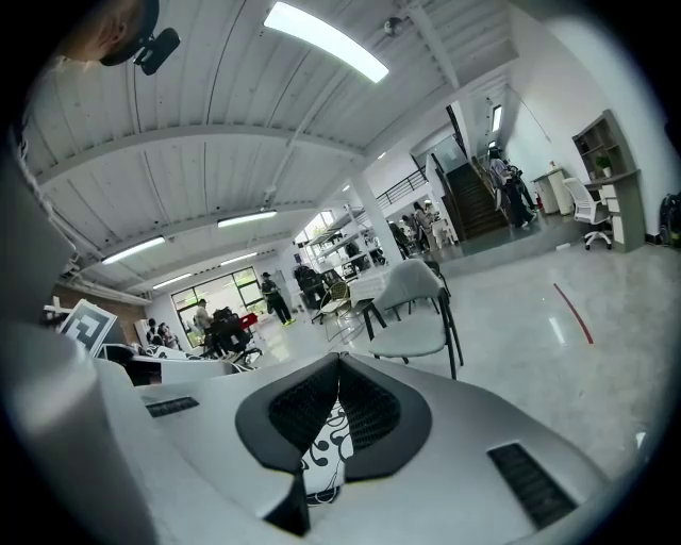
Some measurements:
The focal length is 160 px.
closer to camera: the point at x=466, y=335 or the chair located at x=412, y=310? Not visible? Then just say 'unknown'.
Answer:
point at x=466, y=335
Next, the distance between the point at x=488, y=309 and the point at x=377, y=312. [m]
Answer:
1.21
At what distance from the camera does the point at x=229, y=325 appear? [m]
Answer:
2.29
